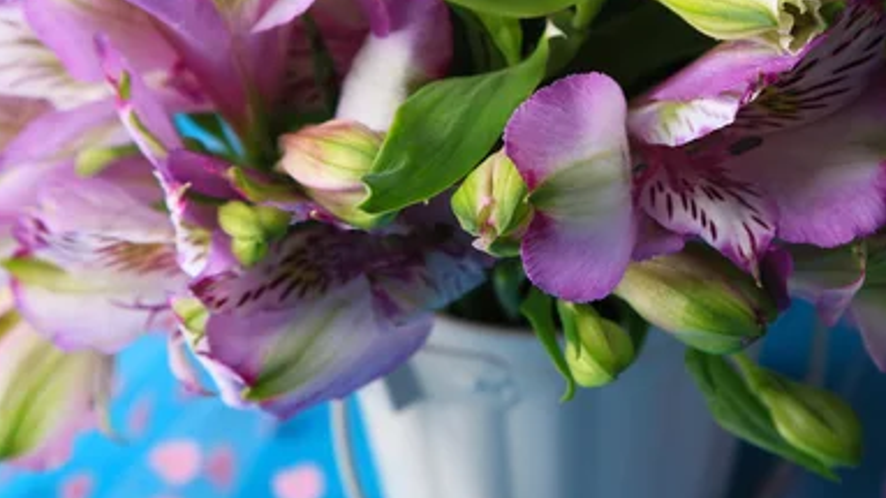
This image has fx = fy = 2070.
Before I do anything, I need to know how wide the flower petal near column 327, row 313 is.
A. 5.6 cm
B. 3.5 cm
C. 9.2 cm
D. 2.1 cm
B.
Which is further off, the white bucket or the flower petal near column 327, row 313?
A. the flower petal
B. the white bucket
B.
The alstroemeria bloom near column 780, row 140 to the white bucket near column 547, row 485, how far?
A. 143.0 cm
B. 34.1 cm
C. 16.6 cm
D. 69.8 cm
C.
